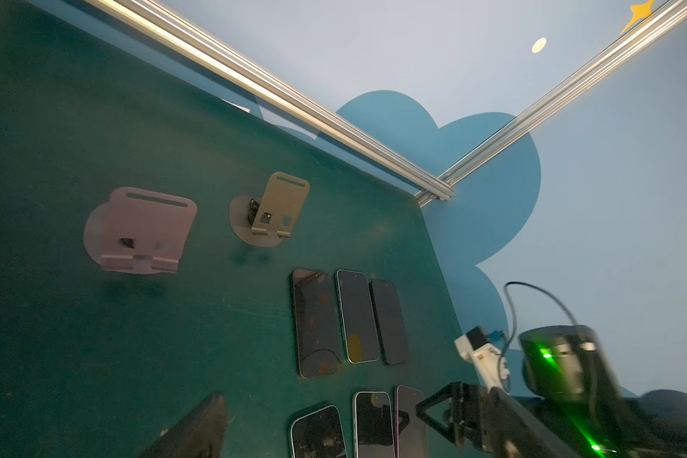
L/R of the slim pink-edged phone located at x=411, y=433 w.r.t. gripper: right
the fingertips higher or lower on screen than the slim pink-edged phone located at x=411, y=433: higher
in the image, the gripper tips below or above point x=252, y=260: below
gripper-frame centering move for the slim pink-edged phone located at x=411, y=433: right 92 mm / down 337 mm
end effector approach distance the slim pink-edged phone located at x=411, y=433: 188 mm
